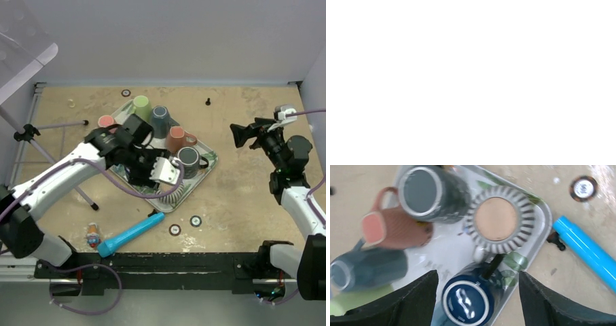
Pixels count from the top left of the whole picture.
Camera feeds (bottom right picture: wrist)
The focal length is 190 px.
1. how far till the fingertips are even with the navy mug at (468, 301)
Around 1.4 in forward.
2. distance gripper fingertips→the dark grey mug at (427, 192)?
Distance is 6.8 in.
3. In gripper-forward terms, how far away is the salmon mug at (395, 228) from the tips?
I'd say 5.1 in.
